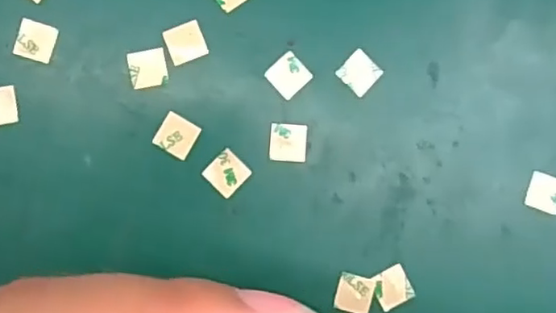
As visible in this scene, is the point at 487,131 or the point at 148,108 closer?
the point at 148,108

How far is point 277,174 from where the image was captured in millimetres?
265

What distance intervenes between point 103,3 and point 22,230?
0.10 m

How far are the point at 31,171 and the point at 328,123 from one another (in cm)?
12.5

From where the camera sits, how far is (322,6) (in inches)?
10.47

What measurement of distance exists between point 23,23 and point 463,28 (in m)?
0.19

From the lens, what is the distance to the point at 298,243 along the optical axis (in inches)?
10.55

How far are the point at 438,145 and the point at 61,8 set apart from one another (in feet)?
0.56

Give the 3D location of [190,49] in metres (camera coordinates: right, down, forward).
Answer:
(-0.037, -0.045, 0.256)

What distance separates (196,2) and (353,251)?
125 millimetres

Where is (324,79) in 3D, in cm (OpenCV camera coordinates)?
(1.9, -3.3, 26.7)

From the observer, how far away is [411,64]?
0.27 meters

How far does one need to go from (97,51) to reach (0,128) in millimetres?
51

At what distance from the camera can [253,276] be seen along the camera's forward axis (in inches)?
10.36

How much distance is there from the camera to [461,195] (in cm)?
28.0

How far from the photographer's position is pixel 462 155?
0.28 m

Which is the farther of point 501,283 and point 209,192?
point 501,283

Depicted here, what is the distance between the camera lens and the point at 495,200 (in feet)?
0.93

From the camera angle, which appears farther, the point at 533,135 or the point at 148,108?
the point at 533,135

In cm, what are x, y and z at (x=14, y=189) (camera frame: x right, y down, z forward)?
(-10.7, 1.3, 24.4)

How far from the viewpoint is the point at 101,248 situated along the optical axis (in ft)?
0.81
